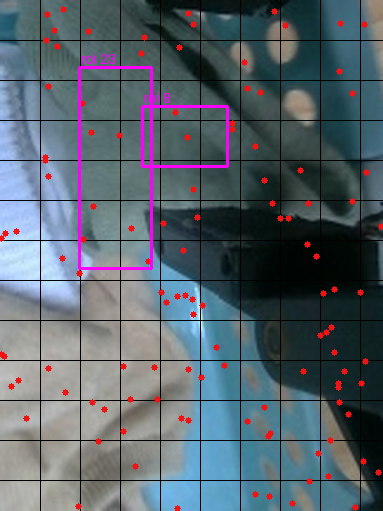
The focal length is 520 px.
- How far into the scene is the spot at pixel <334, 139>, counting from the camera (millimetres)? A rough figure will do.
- Roughly 104 millimetres
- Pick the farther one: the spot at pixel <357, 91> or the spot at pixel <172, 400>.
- The spot at pixel <172, 400>
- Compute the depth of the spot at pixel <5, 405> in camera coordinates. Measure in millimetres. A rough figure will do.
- Roughly 126 millimetres
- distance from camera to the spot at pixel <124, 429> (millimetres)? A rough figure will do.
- Roughly 165 millimetres
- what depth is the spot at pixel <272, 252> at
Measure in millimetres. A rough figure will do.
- Roughly 74 millimetres
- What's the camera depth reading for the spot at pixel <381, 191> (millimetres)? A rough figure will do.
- Roughly 103 millimetres
